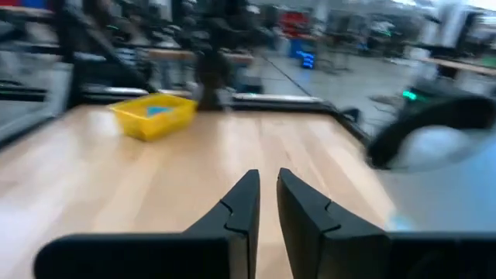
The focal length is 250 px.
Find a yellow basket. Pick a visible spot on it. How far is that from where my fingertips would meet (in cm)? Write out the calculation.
Where the fingertips would meet: pixel (271, 180), depth ≈ 10.9 cm
Yellow basket: pixel (142, 127), depth ≈ 48.7 cm
Forward = object depth − fingertip depth = 48.7 − 10.9 = 37.8 cm
Right of the fingertips ≈ -21.3 cm
Down from the fingertips ≈ -3.8 cm
Straight-line distance = √(forward² + right² + down²) = √(37.8² + (-21.3)² + (-3.8)²) = 43.6 cm
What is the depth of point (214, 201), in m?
0.359
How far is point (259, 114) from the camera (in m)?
0.721
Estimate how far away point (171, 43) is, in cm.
216.0
